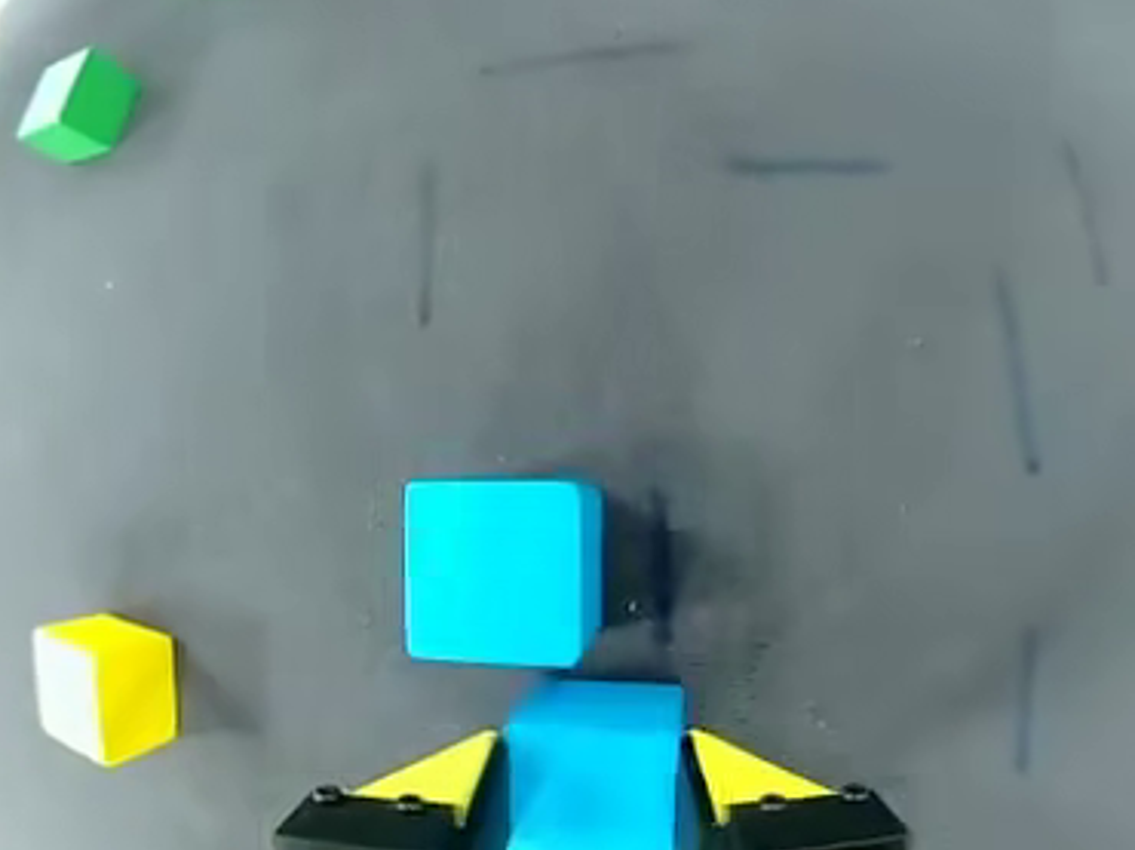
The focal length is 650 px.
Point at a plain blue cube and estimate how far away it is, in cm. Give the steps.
Pixel: (504, 556)
Opposite edges: (504, 483), (504, 664)
Size in pixels = 664 - 483 = 181 px
True size: about 2.9 cm
Depth = focal length * true size / size in pixels = 650 * 2.9 / 181 = 10.4 cm
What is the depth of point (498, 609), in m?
0.102
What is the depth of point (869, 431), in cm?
12.3
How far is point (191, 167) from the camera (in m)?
0.142
